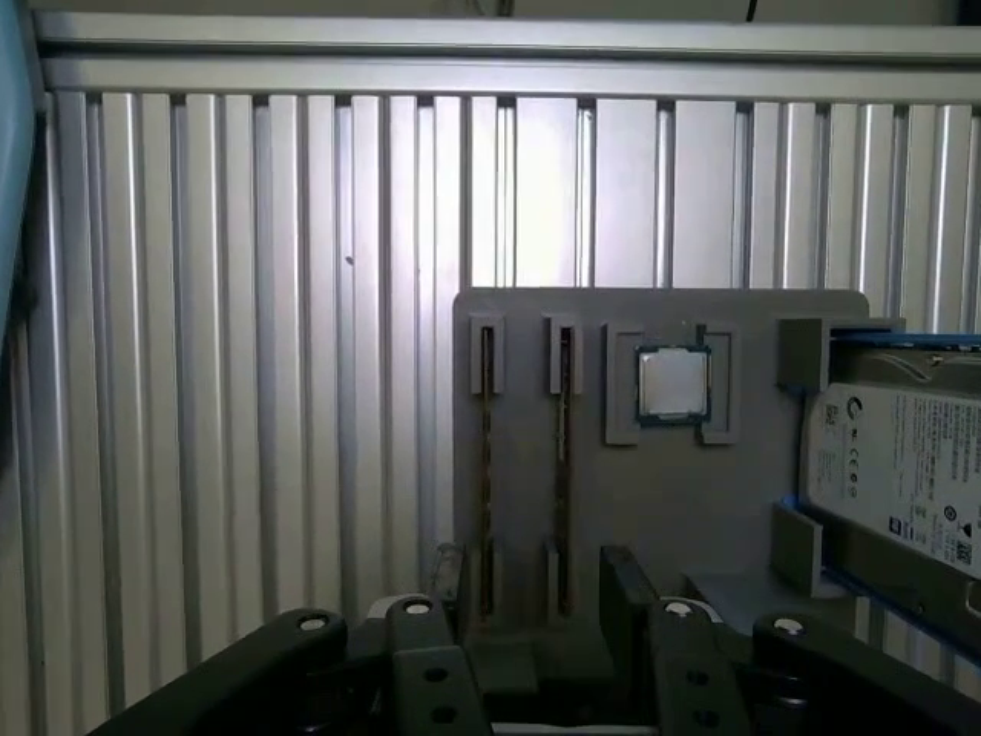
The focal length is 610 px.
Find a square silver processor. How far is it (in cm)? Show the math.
Position in the image: (672, 374)
Opposite edges: (673, 347), (673, 422)
Size in pixels = 422 − 347 = 75 px
Real size ≈ 3.6 cm
Depth = focal length × real size / size in pixels = 610 × 3.6 / 75 = 29.3 cm
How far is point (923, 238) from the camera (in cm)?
30.4
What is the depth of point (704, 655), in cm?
9.1
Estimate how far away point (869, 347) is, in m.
0.25
